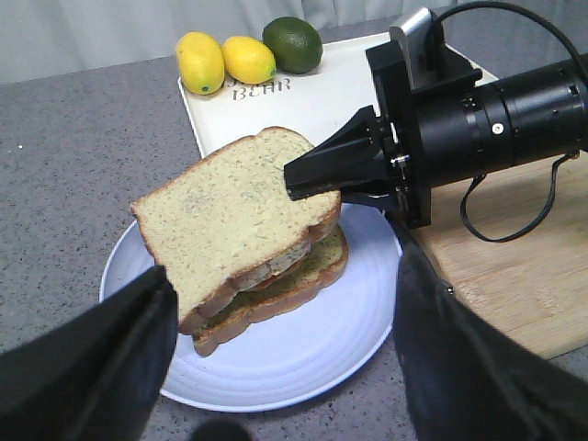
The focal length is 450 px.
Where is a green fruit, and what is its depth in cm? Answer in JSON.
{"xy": [295, 43], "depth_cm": 57.9}
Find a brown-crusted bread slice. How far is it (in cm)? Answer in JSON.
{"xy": [223, 225], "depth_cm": 30.4}
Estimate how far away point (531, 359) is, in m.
0.075
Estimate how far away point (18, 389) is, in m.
0.062
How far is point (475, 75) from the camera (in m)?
0.266
